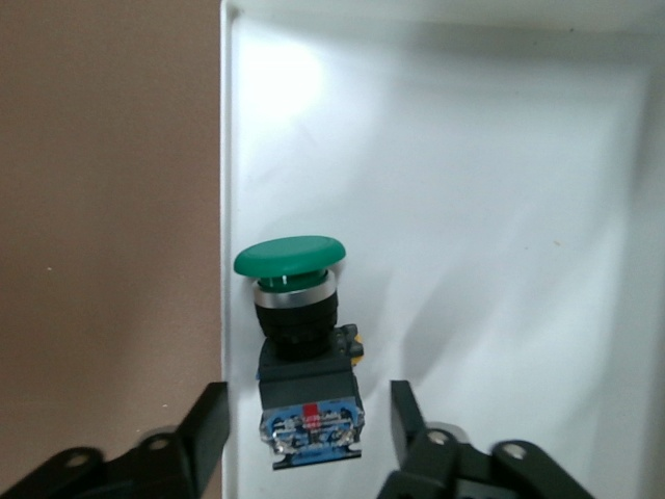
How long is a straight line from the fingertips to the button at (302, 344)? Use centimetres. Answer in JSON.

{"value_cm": 2}

